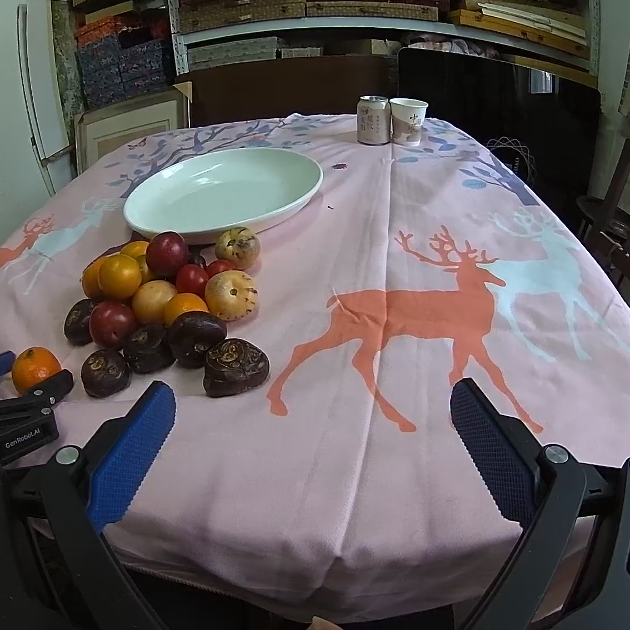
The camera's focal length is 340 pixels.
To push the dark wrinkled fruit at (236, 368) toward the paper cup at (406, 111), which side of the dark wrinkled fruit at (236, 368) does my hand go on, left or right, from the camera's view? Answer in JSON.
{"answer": "left"}
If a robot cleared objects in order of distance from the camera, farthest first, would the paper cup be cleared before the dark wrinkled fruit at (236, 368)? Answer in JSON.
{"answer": "yes"}
